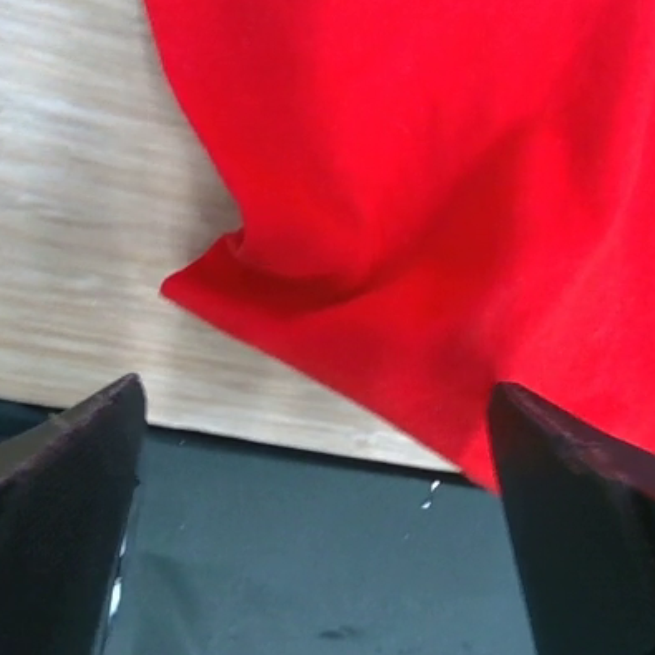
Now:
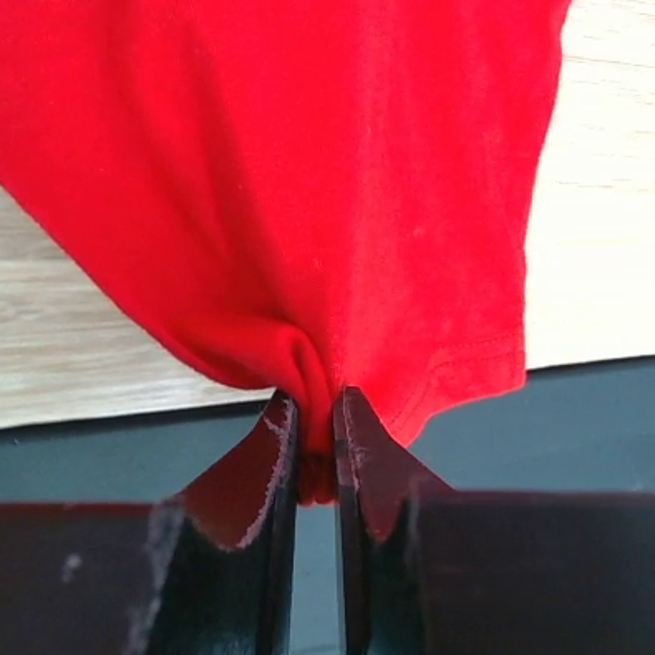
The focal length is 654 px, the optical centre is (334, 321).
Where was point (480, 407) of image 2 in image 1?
hidden
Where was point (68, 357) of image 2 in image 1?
[246, 377]
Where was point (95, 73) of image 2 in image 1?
[342, 134]
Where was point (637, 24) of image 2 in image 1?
out of view
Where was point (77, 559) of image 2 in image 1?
on the gripper
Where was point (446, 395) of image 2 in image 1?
hidden
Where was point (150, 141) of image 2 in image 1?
[373, 202]
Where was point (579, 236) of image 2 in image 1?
out of view
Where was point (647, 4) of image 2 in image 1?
out of view
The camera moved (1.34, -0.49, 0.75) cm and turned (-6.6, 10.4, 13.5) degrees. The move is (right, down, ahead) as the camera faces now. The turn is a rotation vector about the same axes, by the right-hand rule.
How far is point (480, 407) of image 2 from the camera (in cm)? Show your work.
In image 1: hidden, so can't triangulate
Depth by eye ≈ 21.9 cm
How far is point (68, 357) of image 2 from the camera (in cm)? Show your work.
In image 1: (246, 377)
Lens distortion: small
Corrected for the turn = (246, 377) rotated by (6.6, -10.4, -13.5) degrees = (130, 337)
Parallax in x = 130 - 68 = 62 px
Pixels from centre = 130 - 334 = -204 px
Depth = (focal length × move right - pixels from centre × move ahead) / parallax = (654 × 1.34 - (-204) × 0.75) / 62 = (876.36 - (-153)) / 62 = 1029.36 / 62 = 16.6 cm
